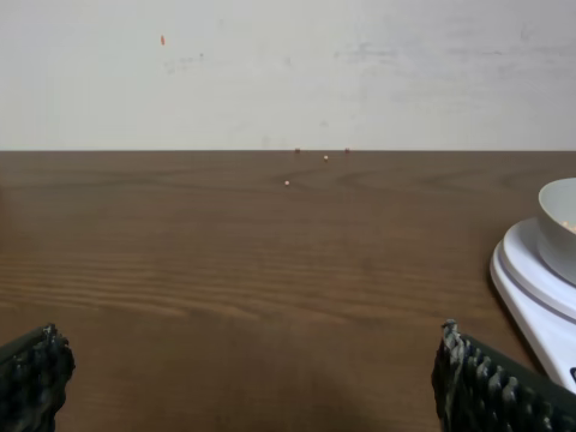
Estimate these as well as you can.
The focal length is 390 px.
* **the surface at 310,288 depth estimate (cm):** 35.1
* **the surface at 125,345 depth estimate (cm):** 29.2
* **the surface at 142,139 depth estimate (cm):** 60.9
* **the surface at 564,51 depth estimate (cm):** 53.9
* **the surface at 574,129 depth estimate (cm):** 59.4
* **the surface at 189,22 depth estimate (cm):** 52.0
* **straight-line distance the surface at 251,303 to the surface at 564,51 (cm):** 52.9
